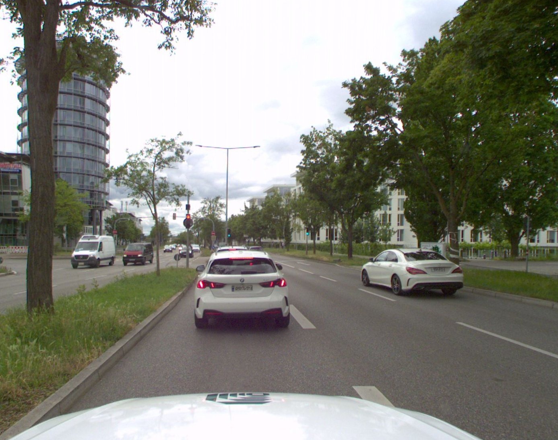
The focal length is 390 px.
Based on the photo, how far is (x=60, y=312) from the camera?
6937 millimetres

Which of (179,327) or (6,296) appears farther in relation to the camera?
(6,296)

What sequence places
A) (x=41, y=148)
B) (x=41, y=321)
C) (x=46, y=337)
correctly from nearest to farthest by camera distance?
(x=46, y=337)
(x=41, y=321)
(x=41, y=148)

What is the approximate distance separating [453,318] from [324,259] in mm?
25857

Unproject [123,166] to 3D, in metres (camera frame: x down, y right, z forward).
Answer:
(-2.21, -6.52, 15.57)

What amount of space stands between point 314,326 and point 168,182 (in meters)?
10.8

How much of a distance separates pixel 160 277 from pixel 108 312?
327 inches

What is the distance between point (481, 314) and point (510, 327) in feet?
4.33

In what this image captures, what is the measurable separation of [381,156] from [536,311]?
12.4 metres

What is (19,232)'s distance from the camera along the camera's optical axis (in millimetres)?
67749

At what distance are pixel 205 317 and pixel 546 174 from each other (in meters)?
32.0

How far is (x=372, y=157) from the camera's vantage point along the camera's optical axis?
21.2m

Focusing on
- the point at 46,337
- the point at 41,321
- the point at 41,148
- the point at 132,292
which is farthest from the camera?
the point at 132,292

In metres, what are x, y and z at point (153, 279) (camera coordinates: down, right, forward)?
(2.18, -4.74, 13.88)

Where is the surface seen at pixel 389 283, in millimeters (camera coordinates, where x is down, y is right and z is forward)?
(2028, 3434, 12911)

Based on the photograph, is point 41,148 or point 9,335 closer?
point 9,335

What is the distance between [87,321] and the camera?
19.6 ft

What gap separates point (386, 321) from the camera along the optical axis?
7957 mm

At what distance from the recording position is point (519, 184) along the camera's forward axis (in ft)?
104

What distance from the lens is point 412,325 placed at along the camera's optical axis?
25.1 ft

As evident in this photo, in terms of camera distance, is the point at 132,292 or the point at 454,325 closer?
the point at 454,325

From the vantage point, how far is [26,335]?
4.91 meters

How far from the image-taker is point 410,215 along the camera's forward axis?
3452 centimetres
